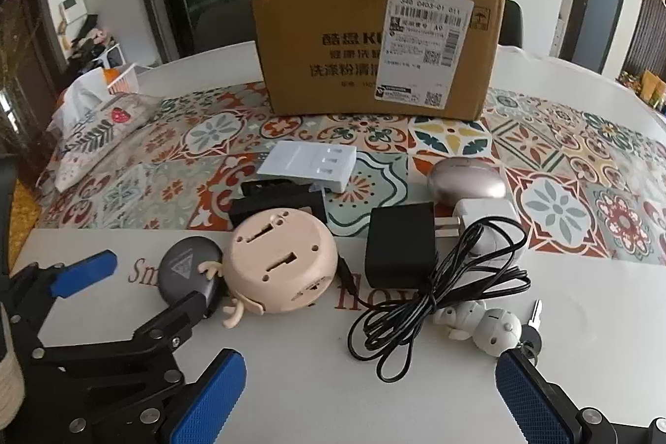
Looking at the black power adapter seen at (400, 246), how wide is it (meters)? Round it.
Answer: About 0.04 meters.
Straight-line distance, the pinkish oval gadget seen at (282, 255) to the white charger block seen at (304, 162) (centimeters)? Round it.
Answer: Around 11 centimeters.
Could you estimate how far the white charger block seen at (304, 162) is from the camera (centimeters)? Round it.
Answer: 24 centimeters, roughly.
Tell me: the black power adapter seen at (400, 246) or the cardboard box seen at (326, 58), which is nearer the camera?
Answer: Going with the black power adapter.
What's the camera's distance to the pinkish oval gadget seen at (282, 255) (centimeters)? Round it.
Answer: I'd estimate 17 centimeters.
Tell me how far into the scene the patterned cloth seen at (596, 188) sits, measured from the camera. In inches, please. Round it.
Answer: The depth is 10 inches.
